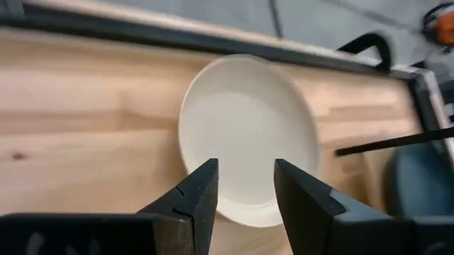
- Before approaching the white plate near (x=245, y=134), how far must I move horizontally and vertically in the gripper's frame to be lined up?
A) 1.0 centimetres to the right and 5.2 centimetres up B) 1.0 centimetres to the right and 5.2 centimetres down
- B
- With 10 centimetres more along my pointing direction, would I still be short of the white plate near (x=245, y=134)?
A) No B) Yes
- B
